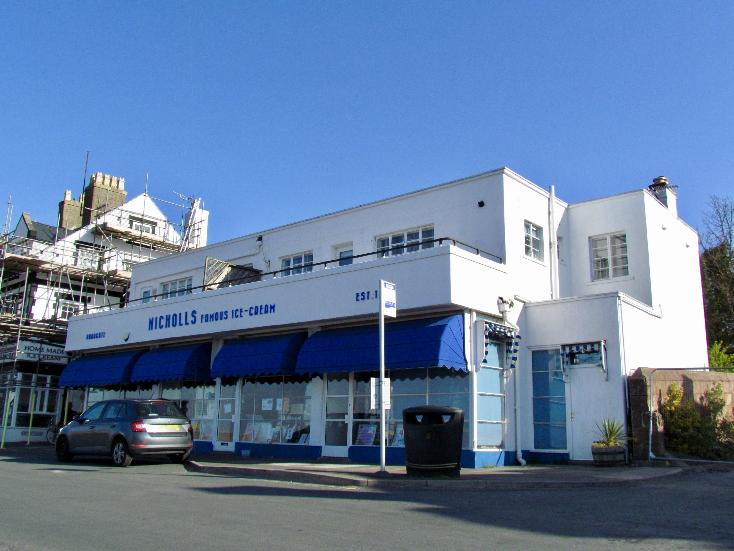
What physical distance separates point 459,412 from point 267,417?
9.13m

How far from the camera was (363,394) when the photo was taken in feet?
57.6

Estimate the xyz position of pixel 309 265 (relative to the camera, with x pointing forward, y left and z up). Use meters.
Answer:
(18.02, 1.62, 0.28)

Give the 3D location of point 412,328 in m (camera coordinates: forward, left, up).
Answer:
(15.86, -1.13, -1.30)

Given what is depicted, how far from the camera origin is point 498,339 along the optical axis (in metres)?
16.9

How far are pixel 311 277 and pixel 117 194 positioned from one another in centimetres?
2920

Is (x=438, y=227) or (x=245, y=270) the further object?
(x=245, y=270)

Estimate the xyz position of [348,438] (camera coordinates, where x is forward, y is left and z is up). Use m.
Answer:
(17.34, 0.50, -4.39)

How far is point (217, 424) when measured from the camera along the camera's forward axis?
21000mm

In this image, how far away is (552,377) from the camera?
55.7 feet

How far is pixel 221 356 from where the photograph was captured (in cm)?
1995

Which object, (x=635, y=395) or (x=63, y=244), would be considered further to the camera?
(x=63, y=244)

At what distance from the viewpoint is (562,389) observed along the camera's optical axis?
54.8ft

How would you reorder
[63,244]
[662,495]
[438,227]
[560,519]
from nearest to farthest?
[560,519]
[662,495]
[438,227]
[63,244]

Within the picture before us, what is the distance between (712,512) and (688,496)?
4.90ft

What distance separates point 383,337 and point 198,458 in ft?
28.2

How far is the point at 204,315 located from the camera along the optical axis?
21.1m

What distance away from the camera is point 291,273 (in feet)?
77.8

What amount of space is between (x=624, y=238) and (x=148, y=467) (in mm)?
15272

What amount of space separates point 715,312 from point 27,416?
116ft

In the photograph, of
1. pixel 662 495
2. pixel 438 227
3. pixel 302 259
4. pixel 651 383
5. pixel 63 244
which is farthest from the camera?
pixel 63 244

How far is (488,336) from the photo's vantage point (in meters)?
16.4

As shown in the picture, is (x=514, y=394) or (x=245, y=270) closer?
(x=514, y=394)
